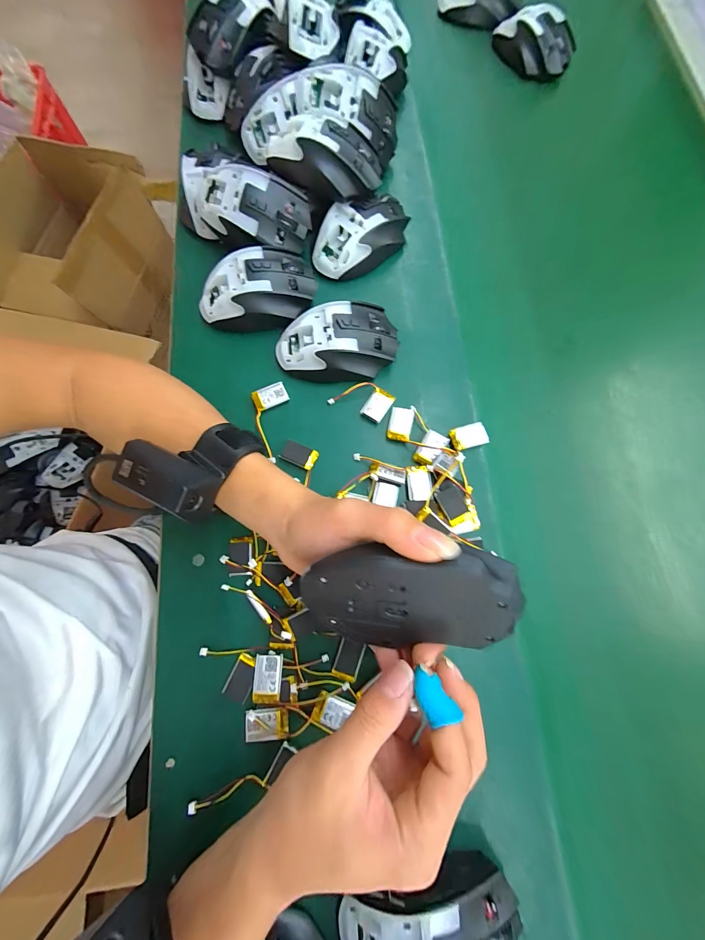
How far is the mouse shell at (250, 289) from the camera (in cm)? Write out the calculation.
Edges: (202, 289), (316, 289)
Actual span: about 11.5 cm
Span in pixels = 316 - 202 = 114 px
Focal length: about 330 px
Depth = focal length * actual span / span in pixels = 330 * 11.5 / 114 = 33.3 cm
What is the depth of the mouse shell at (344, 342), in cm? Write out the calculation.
Edges: (275, 348), (399, 343)
Actual span: about 12.0 cm
Span in pixels = sqrt((399 - 275)^2 + (348 - 343)^2) = 124 px
Depth = focal length * actual span / span in pixels = 330 * 12.0 / 124 = 31.9 cm
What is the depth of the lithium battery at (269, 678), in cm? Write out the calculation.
Edges: (270, 653), (265, 704)
Actual span: about 3.9 cm
Span in pixels = sqrt((270 - 265)^2 + (704 - 653)^2) = 51 px
Depth = focal length * actual span / span in pixels = 330 * 3.9 / 51 = 25.2 cm
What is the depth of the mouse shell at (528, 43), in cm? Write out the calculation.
Edges: (491, 43), (575, 43)
Actual span: about 11.5 cm
Span in pixels = 575 - 491 = 84 px
Depth = focal length * actual span / span in pixels = 330 * 11.5 / 84 = 45.2 cm
